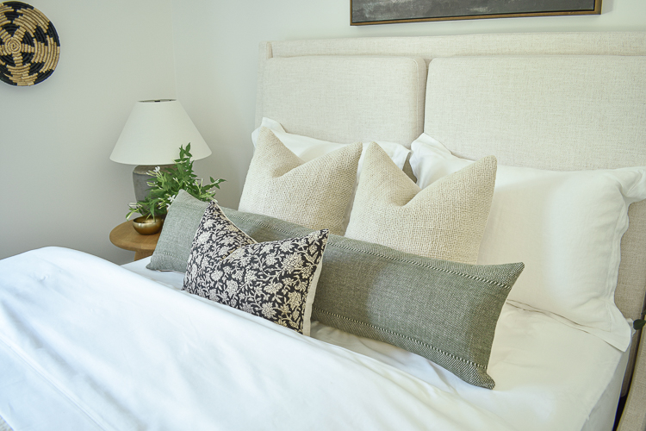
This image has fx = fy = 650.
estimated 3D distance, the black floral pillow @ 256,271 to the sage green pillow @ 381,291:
0.36 metres
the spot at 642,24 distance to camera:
2.15 metres
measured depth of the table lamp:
3.00 metres
